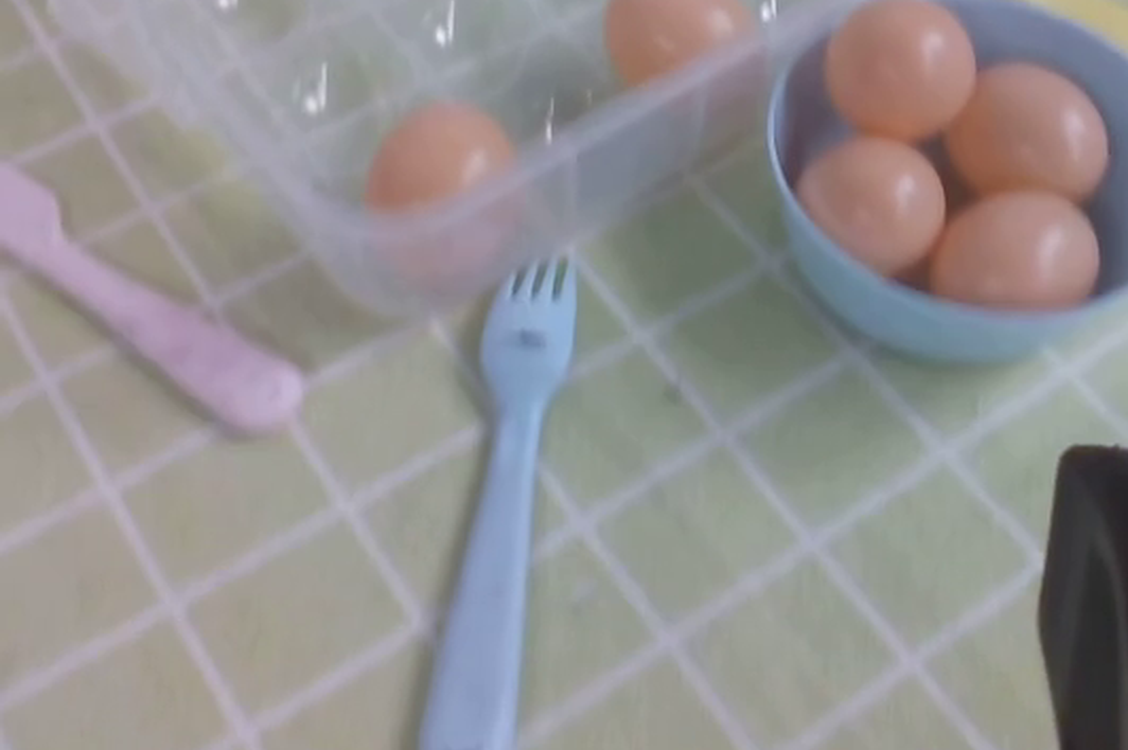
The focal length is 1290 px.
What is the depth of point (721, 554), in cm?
33.3
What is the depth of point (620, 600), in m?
0.325
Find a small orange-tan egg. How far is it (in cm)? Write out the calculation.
Location: (870, 191)
Endpoints: (830, 150), (929, 249)
Span in pixels = sqrt((929 - 830)^2 + (249 - 150)^2) = 140 px
True span ≈ 3.9 cm
Distance = focal length * true span / span in pixels = 1290 * 3.9 / 140 = 35.9 cm
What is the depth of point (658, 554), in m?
0.332
